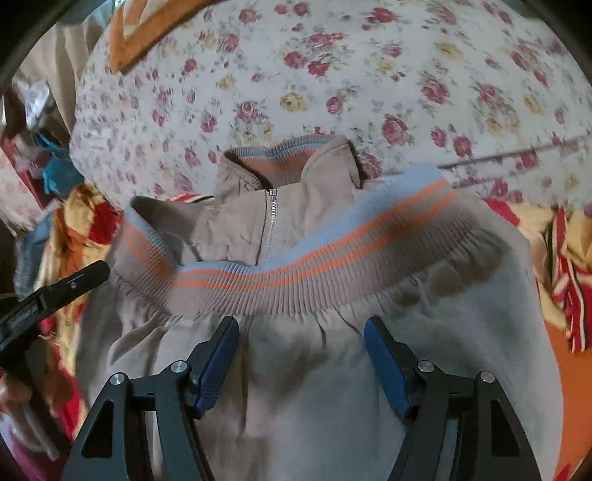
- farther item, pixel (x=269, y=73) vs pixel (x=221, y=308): pixel (x=269, y=73)
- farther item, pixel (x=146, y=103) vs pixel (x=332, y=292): pixel (x=146, y=103)
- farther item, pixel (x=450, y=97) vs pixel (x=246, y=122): pixel (x=246, y=122)
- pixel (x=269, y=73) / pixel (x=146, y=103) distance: 251 millimeters
